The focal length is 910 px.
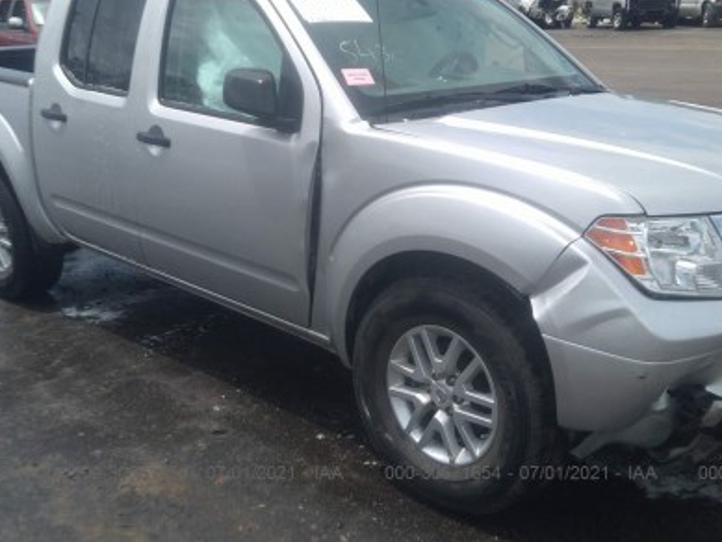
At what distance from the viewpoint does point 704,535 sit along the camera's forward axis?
3.08m

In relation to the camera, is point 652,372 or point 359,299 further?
point 359,299

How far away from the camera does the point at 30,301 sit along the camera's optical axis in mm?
5621

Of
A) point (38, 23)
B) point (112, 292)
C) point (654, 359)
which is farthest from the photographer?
point (38, 23)

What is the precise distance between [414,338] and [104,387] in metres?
1.88

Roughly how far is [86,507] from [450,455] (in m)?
1.34

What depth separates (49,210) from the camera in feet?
16.3

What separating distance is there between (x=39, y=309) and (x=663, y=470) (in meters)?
3.79

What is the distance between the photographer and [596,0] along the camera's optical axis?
34.5 meters

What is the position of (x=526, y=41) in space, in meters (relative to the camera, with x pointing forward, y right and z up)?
(4.33, 0.79, 1.10)

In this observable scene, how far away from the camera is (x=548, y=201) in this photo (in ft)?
9.14

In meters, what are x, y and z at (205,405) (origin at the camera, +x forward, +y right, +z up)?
(4.16, -0.71, -0.61)

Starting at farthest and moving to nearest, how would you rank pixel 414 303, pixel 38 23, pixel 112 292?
pixel 38 23 > pixel 112 292 > pixel 414 303

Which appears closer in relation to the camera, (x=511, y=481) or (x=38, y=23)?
(x=511, y=481)

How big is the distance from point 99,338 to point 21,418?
99 cm

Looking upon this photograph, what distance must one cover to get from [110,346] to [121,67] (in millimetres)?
1505

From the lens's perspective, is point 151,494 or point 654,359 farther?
point 151,494

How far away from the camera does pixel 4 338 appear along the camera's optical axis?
5.08 metres

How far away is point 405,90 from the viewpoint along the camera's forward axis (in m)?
3.60

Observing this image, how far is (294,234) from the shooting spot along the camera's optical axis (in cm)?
356

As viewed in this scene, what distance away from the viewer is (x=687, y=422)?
272 cm

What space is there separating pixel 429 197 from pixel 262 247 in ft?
3.05

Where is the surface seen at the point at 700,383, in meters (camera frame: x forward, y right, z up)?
(2.70, 1.01, -0.33)
